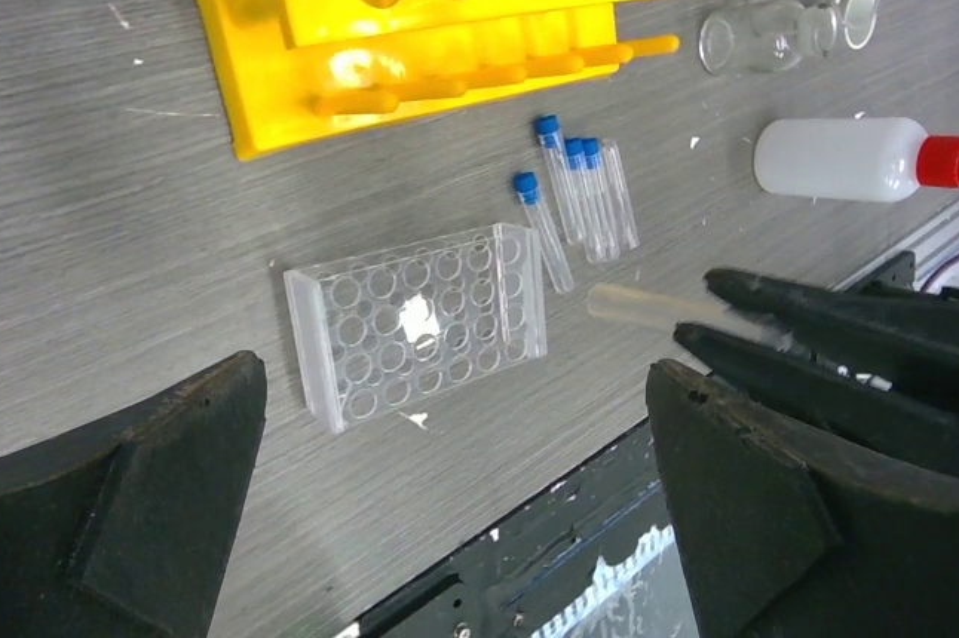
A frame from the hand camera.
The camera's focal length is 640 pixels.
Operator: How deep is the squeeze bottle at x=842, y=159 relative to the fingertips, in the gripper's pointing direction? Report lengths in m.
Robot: 0.281 m or so.
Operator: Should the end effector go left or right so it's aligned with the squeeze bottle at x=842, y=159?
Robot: Going by the photo, right.
